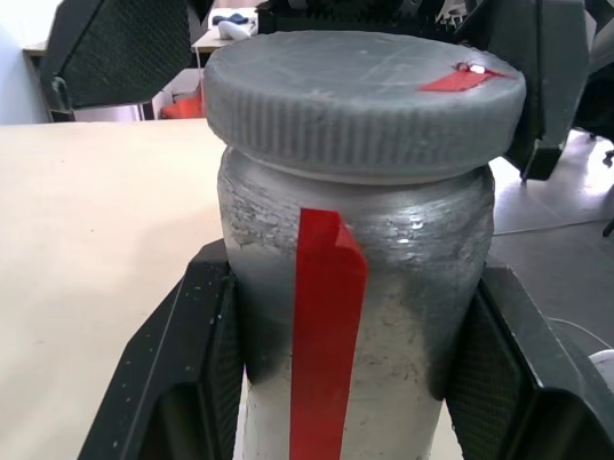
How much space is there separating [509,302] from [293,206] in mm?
37

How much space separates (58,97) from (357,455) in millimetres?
77

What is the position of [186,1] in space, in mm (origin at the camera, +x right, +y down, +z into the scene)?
(-26, -49, 95)

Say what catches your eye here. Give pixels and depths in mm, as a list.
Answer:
- jar (341, 322): 65 mm
- lid (363, 98): 54 mm
- red label strip (326, 346): 67 mm

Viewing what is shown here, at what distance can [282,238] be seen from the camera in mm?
63

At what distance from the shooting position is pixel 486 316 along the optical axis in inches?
2.71

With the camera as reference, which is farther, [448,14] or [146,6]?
[448,14]

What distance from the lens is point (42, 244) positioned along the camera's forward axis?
1.270ft

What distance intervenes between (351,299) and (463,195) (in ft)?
0.070

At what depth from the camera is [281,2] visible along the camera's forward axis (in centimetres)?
13.2

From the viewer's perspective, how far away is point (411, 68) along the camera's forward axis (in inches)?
2.57

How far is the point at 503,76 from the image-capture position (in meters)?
0.063

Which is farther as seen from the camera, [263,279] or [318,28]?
[318,28]

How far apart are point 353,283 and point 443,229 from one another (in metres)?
0.014

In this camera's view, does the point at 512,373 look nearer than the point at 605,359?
Yes

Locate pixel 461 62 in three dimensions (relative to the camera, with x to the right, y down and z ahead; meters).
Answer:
(0.024, -0.026, 0.068)

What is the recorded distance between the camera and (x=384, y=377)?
0.071 m

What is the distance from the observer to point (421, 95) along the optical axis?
0.181 ft
